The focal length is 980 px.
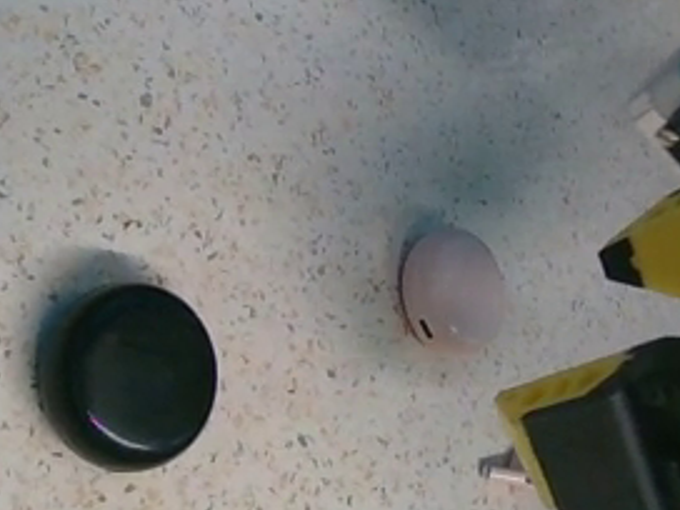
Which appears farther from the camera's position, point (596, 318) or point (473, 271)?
point (596, 318)

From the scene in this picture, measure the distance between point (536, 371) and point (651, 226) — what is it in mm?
94

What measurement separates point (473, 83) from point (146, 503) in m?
0.24

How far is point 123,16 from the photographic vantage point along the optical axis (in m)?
0.29

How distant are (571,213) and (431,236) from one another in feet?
0.45

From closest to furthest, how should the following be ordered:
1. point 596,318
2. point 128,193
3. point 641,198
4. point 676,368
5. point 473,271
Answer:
point 676,368
point 128,193
point 473,271
point 596,318
point 641,198

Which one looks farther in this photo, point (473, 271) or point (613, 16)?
point (613, 16)

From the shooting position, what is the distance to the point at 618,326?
1.628 feet

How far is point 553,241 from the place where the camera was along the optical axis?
460 mm

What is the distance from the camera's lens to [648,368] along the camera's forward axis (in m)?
0.27

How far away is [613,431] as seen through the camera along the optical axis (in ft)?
0.88

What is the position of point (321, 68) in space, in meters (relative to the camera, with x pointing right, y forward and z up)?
(-0.007, 0.355, 0.068)

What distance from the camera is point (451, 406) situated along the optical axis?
1.248 feet

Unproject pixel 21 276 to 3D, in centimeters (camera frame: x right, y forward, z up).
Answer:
(-8.2, 25.4, -0.5)

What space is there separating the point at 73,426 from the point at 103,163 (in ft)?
0.25

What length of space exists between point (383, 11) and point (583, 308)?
0.18 m

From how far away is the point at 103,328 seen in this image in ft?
0.81

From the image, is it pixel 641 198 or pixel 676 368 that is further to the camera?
pixel 641 198

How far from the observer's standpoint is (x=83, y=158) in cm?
27.4

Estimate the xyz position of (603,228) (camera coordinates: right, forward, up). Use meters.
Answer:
(0.138, 0.503, 0.014)

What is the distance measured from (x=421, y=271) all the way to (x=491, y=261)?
0.04 metres

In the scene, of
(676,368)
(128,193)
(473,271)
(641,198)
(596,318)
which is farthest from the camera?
(641,198)

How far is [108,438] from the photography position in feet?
0.80
